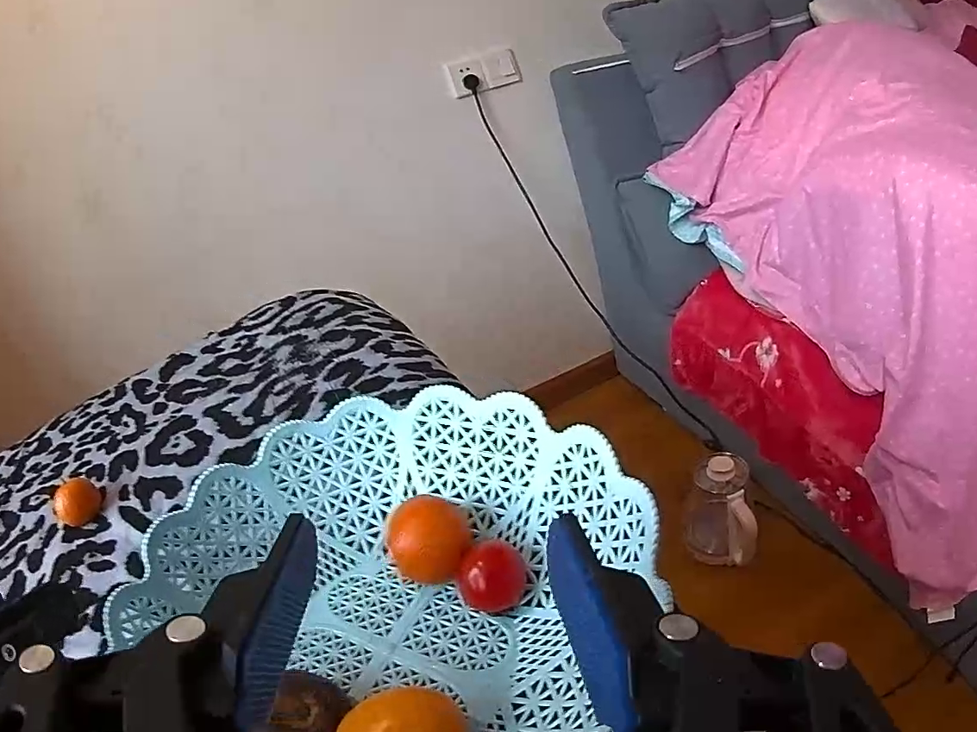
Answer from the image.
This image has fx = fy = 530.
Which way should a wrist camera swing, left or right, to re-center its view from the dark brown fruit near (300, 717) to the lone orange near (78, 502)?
Left

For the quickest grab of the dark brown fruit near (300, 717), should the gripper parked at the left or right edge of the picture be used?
Left

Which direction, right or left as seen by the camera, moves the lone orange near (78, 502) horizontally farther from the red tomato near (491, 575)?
Left

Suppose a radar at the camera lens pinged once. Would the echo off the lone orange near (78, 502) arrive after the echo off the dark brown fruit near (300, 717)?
Yes

